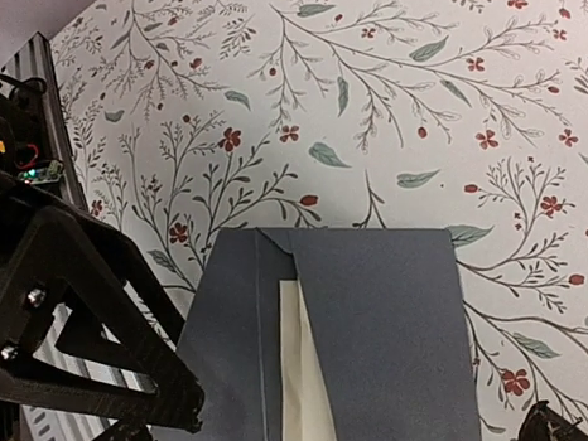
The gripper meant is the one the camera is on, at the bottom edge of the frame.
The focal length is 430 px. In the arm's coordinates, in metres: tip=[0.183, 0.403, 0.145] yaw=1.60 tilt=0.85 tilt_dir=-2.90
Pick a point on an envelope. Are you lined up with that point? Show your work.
Envelope: at (398, 347)
Spot straight below the gripper: (394, 407)
Gap right in the image: about 0.003 m
Gap up in the image: about 0.033 m
Image right, in the arm's axes = (cos(yaw), sin(yaw)) = (cos(1.60), sin(1.60)) = (-0.029, 1.000)
Image up, in the arm's axes = (-sin(yaw), cos(yaw)) = (-1.000, -0.029)
Move = gap right * image right + gap up * image up = 0.003 * (-0.029, 1.000) + 0.033 * (-1.000, -0.029) = (-0.033, 0.002) m
New position = tip + move = (0.183, 0.403) + (-0.033, 0.002) = (0.150, 0.405) m
Distance to move = sqrt((-0.033)^2 + 0.002^2) = 0.033 m
Lined up (within 0.02 m)? 0.033 >= 0.02, so no
